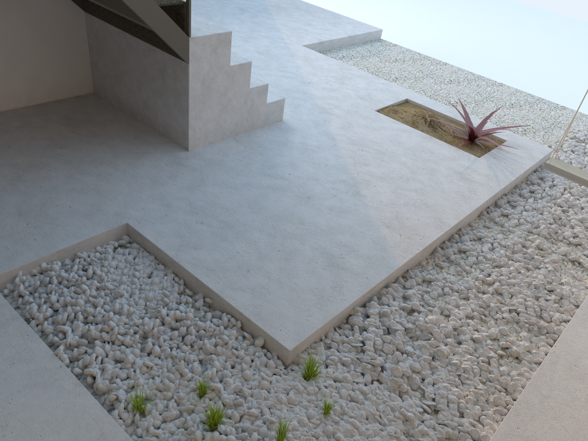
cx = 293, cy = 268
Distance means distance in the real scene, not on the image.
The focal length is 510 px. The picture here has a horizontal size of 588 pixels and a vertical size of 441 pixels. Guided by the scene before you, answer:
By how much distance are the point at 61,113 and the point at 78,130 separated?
289mm

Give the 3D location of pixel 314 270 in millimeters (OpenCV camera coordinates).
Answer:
(109, 12, 2631)

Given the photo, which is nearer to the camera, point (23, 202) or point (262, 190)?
point (23, 202)

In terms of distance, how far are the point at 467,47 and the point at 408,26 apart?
1339mm

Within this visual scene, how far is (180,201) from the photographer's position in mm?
2947

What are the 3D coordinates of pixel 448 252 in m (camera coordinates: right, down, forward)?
(0.93, -0.10, 3.06)

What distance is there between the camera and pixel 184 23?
115 inches

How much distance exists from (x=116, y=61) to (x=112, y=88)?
0.24 m

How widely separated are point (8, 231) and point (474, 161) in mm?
3197

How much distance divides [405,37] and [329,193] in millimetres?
7456

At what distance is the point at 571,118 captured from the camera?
5314 mm

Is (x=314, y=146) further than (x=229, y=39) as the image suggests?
Yes

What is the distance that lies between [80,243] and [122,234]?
24 centimetres

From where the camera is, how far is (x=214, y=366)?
2.13 m

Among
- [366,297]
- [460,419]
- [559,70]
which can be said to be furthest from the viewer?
[559,70]

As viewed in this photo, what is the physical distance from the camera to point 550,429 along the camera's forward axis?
6.98 feet

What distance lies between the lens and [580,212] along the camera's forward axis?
3684 mm

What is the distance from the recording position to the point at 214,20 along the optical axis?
5.89m

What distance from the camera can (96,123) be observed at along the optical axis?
3.55 metres

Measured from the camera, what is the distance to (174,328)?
233 cm

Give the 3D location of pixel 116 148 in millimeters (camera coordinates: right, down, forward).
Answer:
(-1160, -786, 3320)

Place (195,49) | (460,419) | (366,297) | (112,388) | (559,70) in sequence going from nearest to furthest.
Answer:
(112,388) → (460,419) → (366,297) → (195,49) → (559,70)
